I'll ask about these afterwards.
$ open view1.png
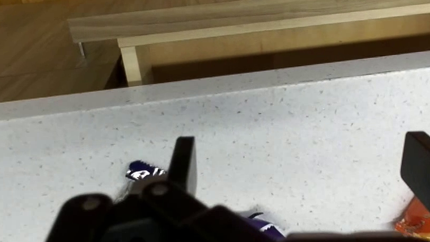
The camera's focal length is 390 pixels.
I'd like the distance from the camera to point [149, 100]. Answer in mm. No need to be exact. 295
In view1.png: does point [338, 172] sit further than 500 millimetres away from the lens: no
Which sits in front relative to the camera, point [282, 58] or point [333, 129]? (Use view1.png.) point [333, 129]
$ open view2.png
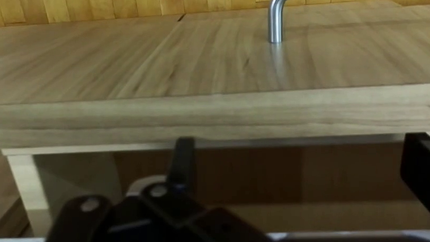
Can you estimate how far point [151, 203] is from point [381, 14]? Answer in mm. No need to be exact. 214
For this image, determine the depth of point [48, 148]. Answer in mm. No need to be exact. 176
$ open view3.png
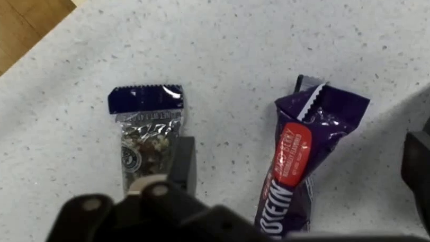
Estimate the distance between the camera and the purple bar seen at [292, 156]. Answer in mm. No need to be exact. 222
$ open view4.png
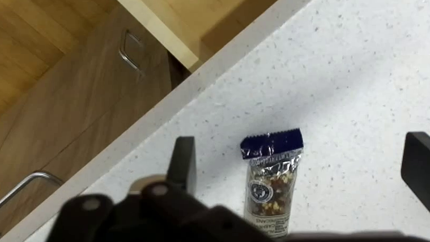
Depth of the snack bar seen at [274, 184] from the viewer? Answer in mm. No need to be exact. 282
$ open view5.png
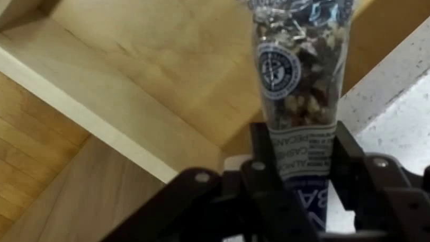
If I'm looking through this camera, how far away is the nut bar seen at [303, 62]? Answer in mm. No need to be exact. 130
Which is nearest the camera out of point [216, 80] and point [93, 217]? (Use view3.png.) point [93, 217]
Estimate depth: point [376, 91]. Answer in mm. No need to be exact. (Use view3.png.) 232
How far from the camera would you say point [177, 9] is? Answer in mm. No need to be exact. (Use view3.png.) 217
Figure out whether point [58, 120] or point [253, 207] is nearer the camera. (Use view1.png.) point [58, 120]
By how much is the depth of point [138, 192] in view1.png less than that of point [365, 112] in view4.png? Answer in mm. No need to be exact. 164
